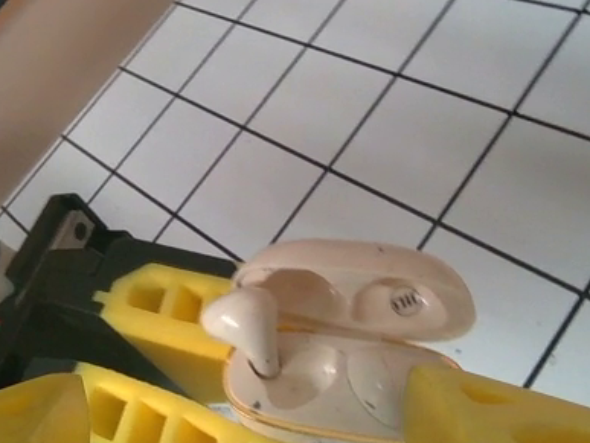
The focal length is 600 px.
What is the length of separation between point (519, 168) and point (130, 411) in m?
0.356

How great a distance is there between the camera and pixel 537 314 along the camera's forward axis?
0.384 m

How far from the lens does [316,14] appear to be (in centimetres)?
57.2

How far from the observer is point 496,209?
422mm

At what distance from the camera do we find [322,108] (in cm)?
51.7

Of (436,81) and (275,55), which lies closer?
(436,81)

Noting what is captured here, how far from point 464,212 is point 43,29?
0.494 metres

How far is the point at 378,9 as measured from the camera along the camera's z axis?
544 mm

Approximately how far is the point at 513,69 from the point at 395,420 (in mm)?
413

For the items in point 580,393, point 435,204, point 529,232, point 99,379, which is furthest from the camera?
point 435,204

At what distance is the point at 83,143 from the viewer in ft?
2.018

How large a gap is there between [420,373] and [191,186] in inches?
18.06

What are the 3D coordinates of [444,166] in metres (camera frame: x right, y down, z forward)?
(0.107, -0.041, 0.450)

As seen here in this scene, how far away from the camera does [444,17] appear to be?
1.681 feet

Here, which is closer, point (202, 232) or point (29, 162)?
point (202, 232)

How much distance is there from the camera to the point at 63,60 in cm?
66.6

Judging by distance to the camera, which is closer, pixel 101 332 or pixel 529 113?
pixel 101 332

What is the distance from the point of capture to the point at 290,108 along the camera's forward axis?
0.530 meters

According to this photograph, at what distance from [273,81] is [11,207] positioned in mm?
310

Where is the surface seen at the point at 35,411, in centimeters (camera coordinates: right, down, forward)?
(-3.3, 2.4, 7.5)

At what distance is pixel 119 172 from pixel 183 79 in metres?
0.116

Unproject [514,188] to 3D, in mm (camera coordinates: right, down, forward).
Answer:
(147, -24, 424)

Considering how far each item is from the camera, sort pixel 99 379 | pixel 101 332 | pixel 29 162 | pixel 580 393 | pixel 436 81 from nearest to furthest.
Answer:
pixel 99 379, pixel 101 332, pixel 580 393, pixel 436 81, pixel 29 162
